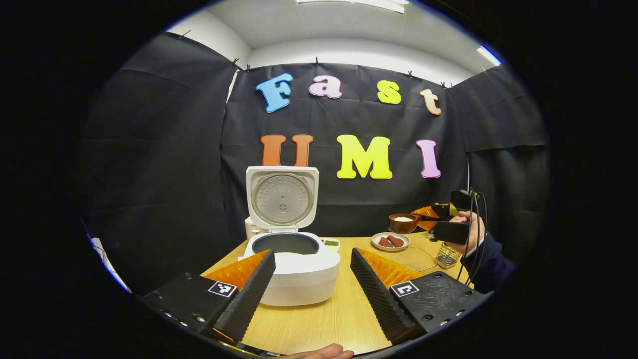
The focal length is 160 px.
Operator: What distance separates the white rice cooker at 294,279 from the camera, in millimetres?
Robot: Somewhere near 248 mm.
Operator: is the surface at 379,116 closer than 2100 mm to the camera
Robot: yes
Operator: Going by depth from the camera, is the surface at 239,135 the nearer one relative to the surface at 297,241?
Robot: no
Operator: What is the distance between the white rice cooker at 294,279 and the surface at 239,135, measured point to point, in millimetres?
Robot: 924 mm or so.
Operator: the surface at 336,294 vs the surface at 203,120, which is further away
Robot: The surface at 203,120 is the farther one.
